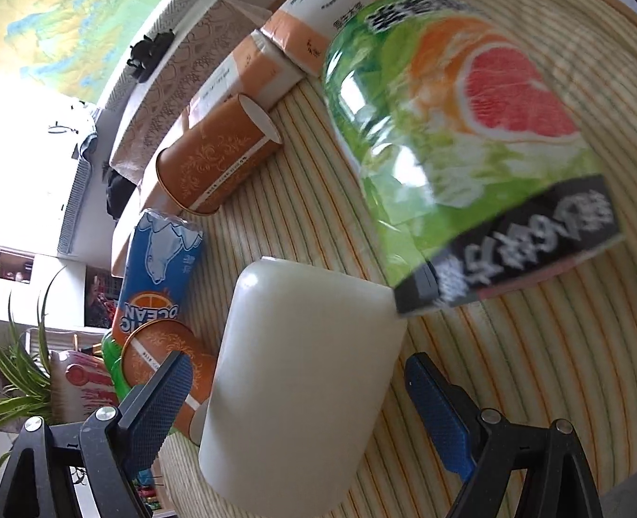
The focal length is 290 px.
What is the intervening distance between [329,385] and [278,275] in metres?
0.040

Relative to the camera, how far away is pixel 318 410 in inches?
3.39

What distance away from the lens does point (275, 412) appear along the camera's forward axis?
0.282 ft

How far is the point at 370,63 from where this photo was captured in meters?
0.067

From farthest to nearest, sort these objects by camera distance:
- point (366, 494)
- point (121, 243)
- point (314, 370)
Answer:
point (121, 243)
point (366, 494)
point (314, 370)

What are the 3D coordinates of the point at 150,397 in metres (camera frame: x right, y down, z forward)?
(-0.052, 0.043, 0.072)

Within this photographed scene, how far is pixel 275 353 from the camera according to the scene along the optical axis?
0.089 m

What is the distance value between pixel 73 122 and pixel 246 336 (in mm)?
2721

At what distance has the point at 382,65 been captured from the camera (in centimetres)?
6.5

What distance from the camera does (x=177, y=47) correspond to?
0.615m

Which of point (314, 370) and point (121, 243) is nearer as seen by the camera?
point (314, 370)

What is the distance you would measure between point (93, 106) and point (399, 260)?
1.956 m

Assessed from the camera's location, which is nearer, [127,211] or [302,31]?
[302,31]

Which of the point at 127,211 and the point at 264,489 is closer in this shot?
the point at 264,489

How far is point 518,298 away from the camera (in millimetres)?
103

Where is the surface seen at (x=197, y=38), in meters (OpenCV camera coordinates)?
(-0.338, -0.658, 0.613)

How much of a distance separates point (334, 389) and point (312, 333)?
2.0 centimetres

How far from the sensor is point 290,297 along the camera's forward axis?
0.090 metres

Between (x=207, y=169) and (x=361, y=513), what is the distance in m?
0.245

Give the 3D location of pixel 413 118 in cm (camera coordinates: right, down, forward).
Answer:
(2.3, -3.3, 6.0)

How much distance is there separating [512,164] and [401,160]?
0.027 meters

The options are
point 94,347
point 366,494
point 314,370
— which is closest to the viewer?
point 314,370

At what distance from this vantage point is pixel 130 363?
17.1 centimetres
